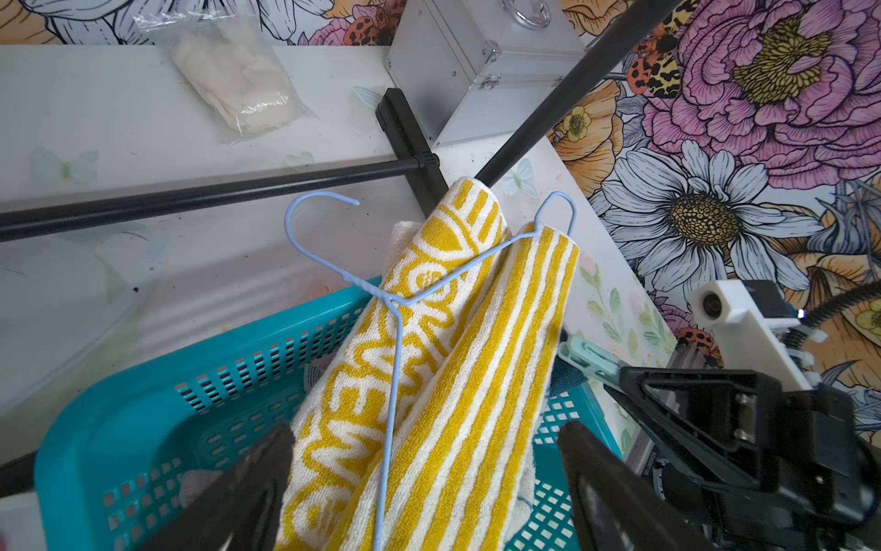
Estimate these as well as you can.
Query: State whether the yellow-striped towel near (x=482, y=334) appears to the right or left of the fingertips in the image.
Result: Right
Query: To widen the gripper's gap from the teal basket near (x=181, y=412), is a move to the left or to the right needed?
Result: Right
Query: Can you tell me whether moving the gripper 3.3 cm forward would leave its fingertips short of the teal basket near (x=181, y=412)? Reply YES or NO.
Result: YES
